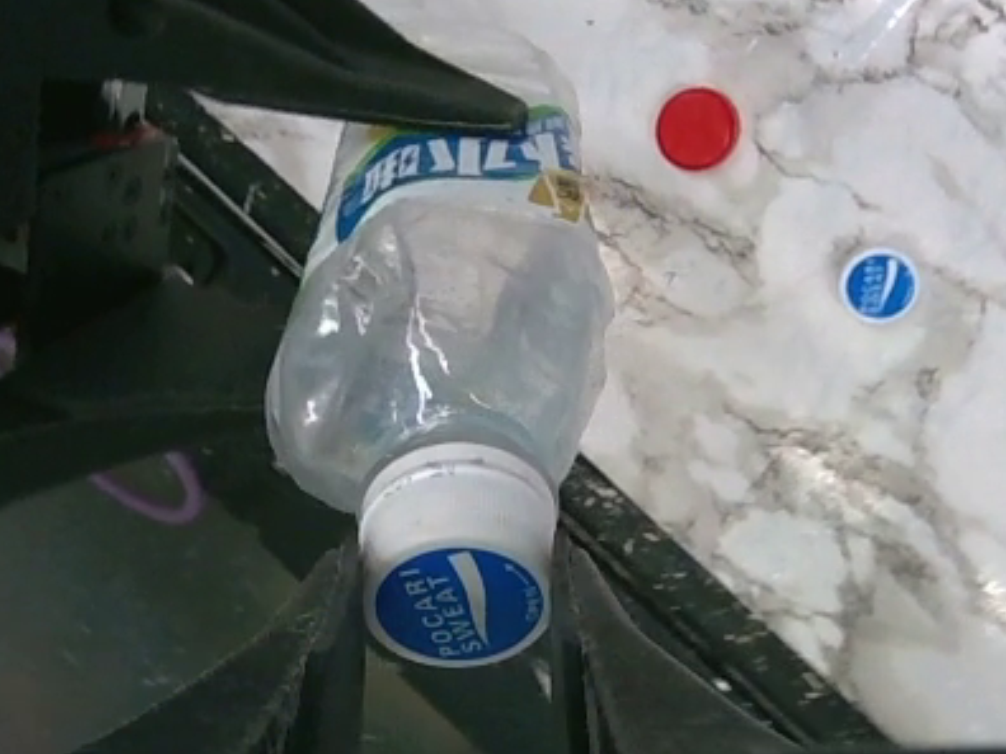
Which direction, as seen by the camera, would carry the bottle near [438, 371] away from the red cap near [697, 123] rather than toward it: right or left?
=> left
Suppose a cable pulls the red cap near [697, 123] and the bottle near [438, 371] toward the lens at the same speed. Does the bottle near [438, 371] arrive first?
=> yes
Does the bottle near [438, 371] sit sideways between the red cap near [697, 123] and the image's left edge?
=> yes
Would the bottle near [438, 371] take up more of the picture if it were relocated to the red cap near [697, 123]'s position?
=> no
